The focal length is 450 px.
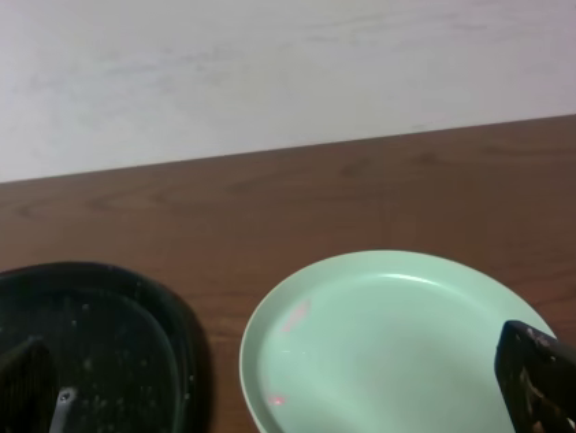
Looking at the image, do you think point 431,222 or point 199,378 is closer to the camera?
point 199,378

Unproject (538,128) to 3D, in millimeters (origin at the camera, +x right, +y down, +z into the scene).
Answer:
(308, -109, 558)

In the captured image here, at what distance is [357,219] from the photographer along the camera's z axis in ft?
1.463

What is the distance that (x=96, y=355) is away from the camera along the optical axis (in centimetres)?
33.5

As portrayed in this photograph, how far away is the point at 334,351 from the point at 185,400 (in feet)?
0.330

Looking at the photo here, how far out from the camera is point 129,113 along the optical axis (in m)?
0.610

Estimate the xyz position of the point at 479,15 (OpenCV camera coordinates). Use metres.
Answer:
(0.225, -0.236, 0.525)

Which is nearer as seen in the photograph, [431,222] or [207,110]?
[431,222]

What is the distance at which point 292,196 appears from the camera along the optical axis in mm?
506

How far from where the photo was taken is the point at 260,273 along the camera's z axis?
398mm

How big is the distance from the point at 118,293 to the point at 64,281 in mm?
67

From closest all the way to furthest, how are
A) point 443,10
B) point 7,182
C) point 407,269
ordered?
point 407,269 → point 443,10 → point 7,182

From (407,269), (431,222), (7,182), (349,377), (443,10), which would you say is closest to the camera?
(349,377)

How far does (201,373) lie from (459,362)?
0.167m

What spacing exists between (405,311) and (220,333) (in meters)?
0.138

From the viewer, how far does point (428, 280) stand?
0.333 meters

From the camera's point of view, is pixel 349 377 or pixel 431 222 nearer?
pixel 349 377

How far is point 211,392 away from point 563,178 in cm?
39.3

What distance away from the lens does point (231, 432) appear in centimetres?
27.0

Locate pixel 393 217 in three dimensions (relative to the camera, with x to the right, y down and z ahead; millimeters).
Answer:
(102, 0, 441)

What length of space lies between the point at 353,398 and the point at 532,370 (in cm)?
20.0

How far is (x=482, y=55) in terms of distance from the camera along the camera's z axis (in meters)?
0.548

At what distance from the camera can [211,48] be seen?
0.559 metres
